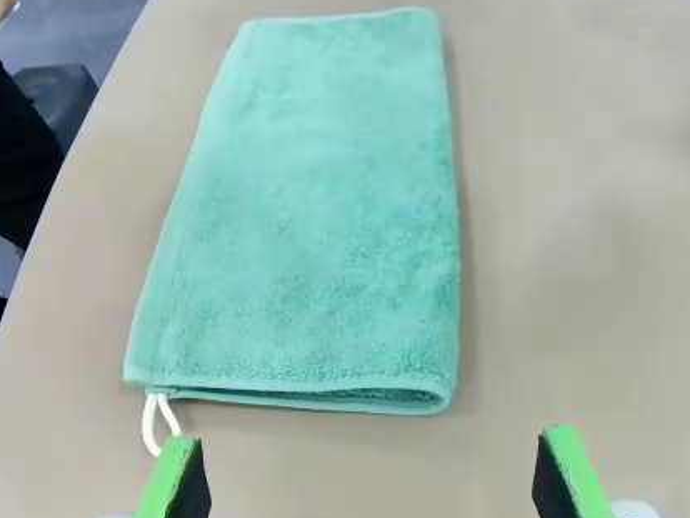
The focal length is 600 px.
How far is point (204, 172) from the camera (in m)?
0.390
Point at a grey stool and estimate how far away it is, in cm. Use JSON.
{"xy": [62, 92], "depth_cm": 117.8}
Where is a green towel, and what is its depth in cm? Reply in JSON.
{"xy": [302, 287], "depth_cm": 33.8}
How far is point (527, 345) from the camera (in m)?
0.319
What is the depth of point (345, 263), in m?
0.345
